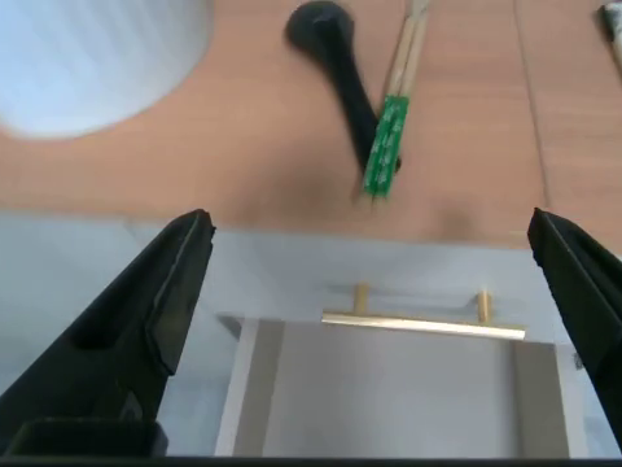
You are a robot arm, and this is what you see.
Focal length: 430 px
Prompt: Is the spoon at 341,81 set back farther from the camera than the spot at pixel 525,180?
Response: Yes.

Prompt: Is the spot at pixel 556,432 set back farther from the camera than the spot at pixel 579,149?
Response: Yes.

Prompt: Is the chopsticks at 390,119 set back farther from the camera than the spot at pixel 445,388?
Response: No.

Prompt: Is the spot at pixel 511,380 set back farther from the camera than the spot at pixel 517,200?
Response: Yes.

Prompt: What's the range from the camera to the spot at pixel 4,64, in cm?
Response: 21.6

